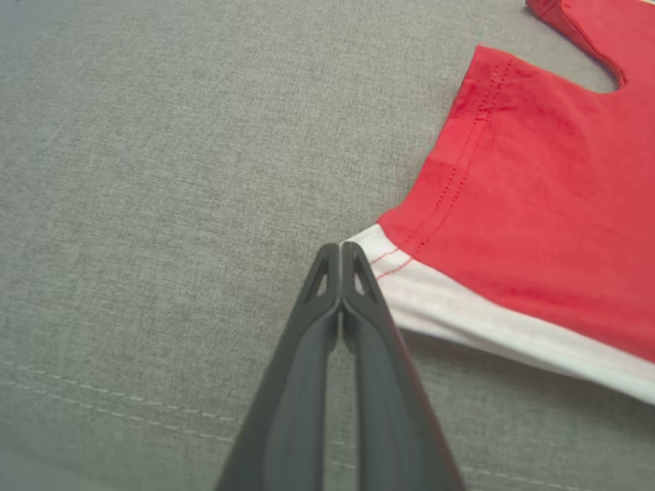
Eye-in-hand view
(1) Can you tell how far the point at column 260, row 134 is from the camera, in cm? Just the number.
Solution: 14.6
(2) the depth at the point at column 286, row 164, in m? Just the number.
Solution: 0.139
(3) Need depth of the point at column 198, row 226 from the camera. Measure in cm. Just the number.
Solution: 12.5
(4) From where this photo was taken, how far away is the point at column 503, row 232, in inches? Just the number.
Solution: 5.2
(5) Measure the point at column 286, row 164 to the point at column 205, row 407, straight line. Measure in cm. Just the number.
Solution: 9.3
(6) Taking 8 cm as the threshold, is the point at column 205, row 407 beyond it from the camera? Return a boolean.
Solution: true
